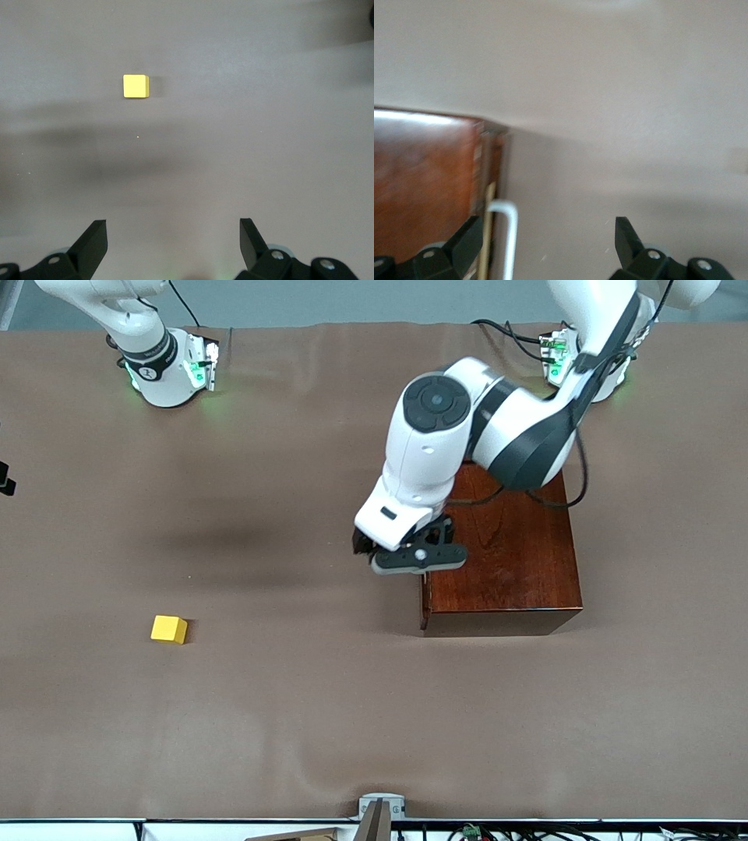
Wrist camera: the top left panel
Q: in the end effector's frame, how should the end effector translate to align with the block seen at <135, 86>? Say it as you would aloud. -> left: ten centimetres; up: fourteen centimetres
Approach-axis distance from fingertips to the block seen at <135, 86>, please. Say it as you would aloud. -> thirty-six centimetres
